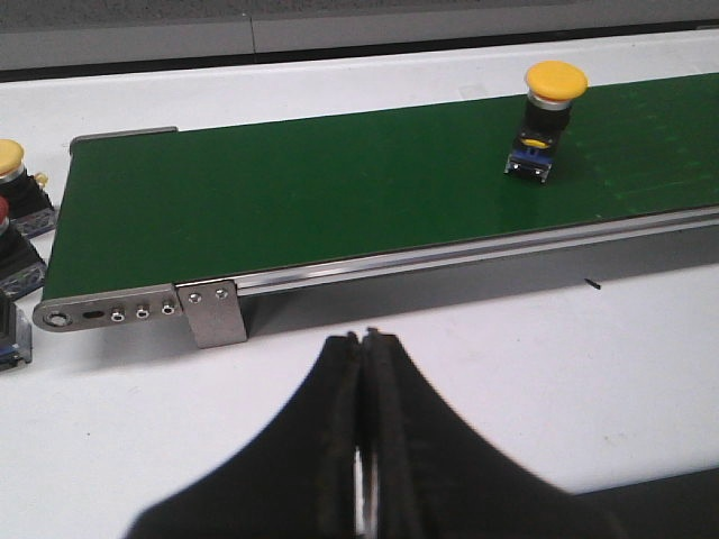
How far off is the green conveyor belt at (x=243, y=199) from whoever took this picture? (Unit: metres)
0.379 metres
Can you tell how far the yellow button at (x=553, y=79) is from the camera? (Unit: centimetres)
34.7 centimetres
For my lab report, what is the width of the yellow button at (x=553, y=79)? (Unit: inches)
1.5 inches
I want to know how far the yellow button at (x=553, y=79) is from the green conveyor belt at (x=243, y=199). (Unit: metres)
0.216 metres
